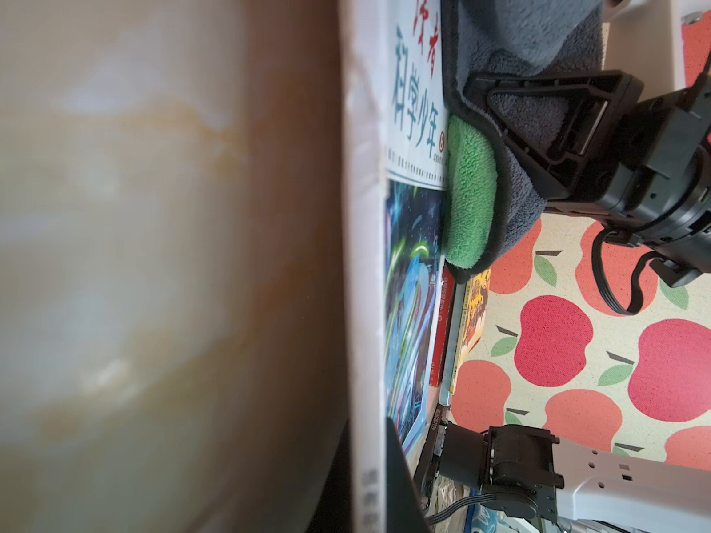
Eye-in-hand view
Between the point at 556,441 and the point at 471,166, the one closer to the camera is the point at 471,166.
Between the point at 565,261 and the point at 573,96, the one closer to the camera is the point at 573,96.
Between the point at 562,515 and the point at 666,103, the one closer to the camera is the point at 666,103.
The camera's distance to the point at 651,129 comes out to 12.5 cm.
The distance separating the point at 565,261 and the point at 666,103 is roughly 53.2 cm.
